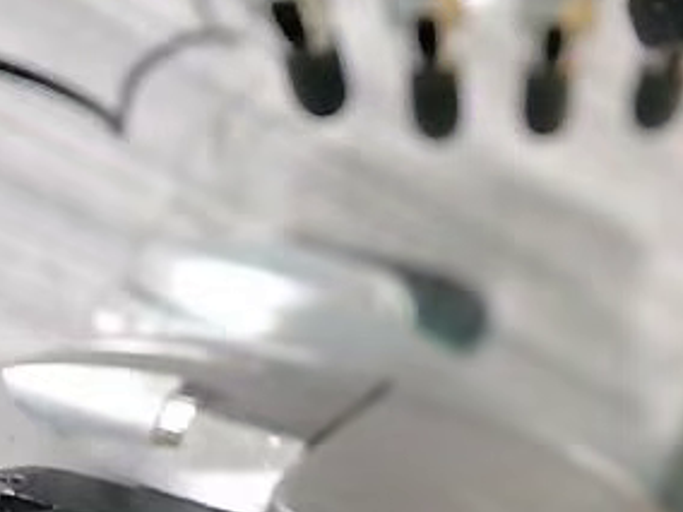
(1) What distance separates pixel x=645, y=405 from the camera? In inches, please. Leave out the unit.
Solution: 22.4
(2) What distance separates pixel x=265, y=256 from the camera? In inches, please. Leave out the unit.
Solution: 21.3
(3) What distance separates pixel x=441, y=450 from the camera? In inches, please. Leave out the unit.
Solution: 3.5
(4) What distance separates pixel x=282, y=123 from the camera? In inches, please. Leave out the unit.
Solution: 21.5
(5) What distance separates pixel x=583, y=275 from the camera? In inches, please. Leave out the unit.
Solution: 22.3
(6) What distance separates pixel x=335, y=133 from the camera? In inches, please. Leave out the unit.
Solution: 21.6
